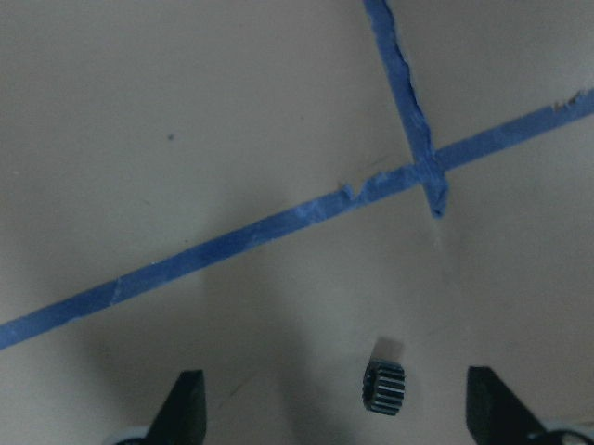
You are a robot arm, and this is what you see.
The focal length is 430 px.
Query: Report the depth value at pixel (73, 404).
[a] 7.1in
[b] 15.5in
[c] 3.2in
Result: a
Query: Any idea how far pixel (574, 141) is from pixel (438, 405)?
[a] 1.2in
[b] 4.9in
[c] 2.5in
[d] 9.8in
Result: b
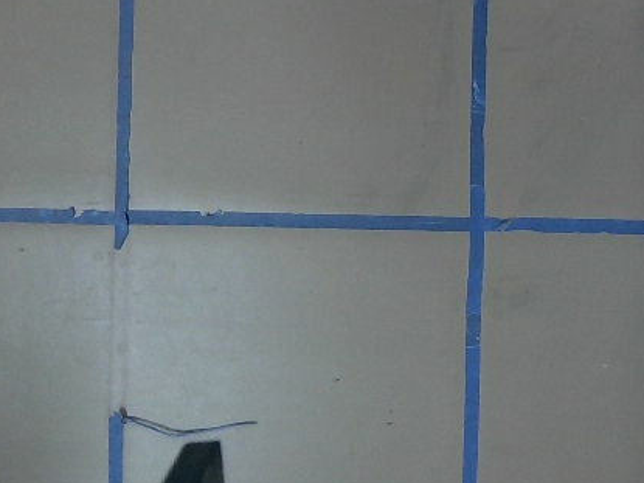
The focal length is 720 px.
Query: Report the depth value at pixel (480, 359).
[a] 19.6in
[b] 29.7in
Result: a
Query: Any idea how far pixel (269, 221) is from pixel (107, 440)?
[a] 7.6in
[b] 5.3in
[c] 10.8in
Result: a
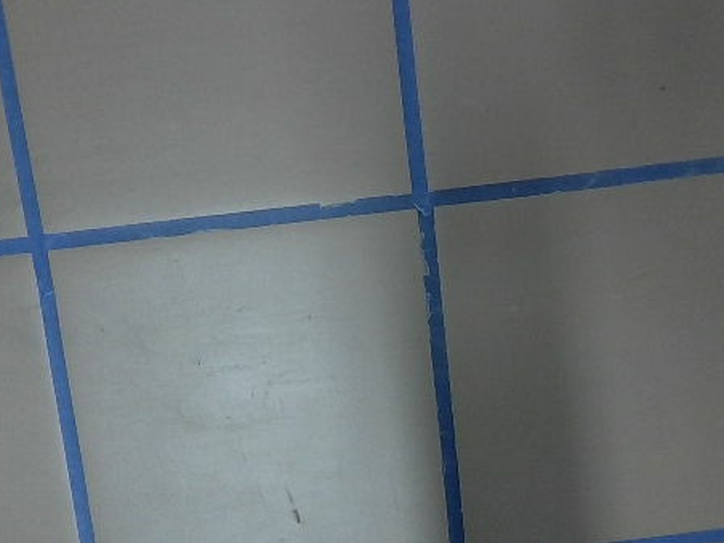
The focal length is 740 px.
Query: Report the depth value at pixel (172, 309).
[a] 18.3in
[b] 25.9in
[c] 36.7in
[d] 51.8in
Result: a
Query: Any idea how far pixel (172, 309) is from pixel (571, 32)?
[a] 24.5in
[b] 11.6in
Result: b
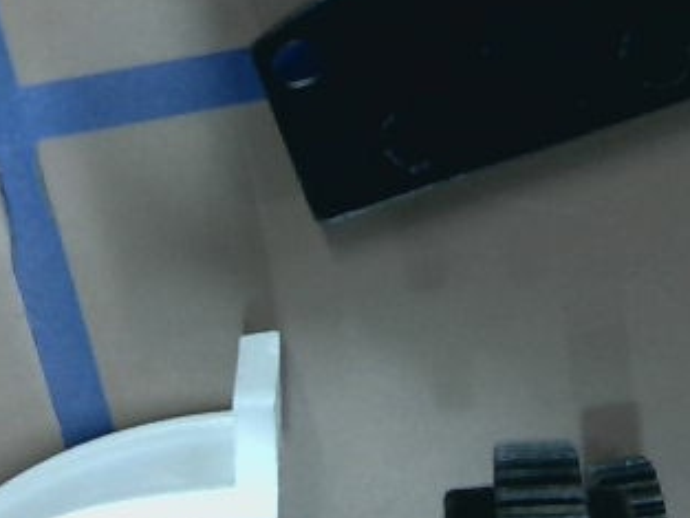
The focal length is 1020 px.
Query: Report the depth value at pixel (245, 479).
[a] 7.1in
[b] 3.4in
Result: a
Query: Any idea how far pixel (230, 100) is from pixel (525, 353)?
[a] 2.9in
[b] 4.5in
Result: a
